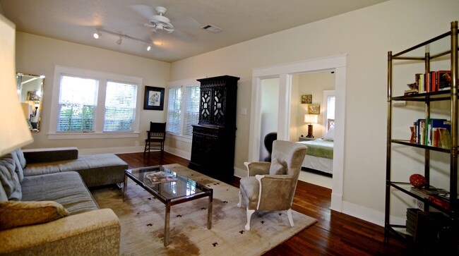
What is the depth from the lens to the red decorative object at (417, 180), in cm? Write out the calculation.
Edges: (409, 180), (426, 180)
True span across the view ≈ 17.4 cm
Span in pixels = 426 − 409 = 17 px
Focal length ≈ 210 px
Depth = focal length × true span / span in pixels = 210 × 17.4 / 17 = 214.9 cm
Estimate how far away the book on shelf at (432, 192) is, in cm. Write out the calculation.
Edges: (410, 192), (449, 192)
True span across the view ≈ 36.5 cm
Span in pixels = 449 − 410 = 39 px
Depth = focal length × true span / span in pixels = 210 × 36.5 / 39 = 196.5 cm
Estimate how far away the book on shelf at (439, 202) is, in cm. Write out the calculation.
Edges: (428, 196), (449, 206)
True span across the view ≈ 19.3 cm
Span in pixels = √((449 − 428)² + (206 − 196)²) = 23 px
Depth = focal length × true span / span in pixels = 210 × 19.3 / 23 = 176.2 cm
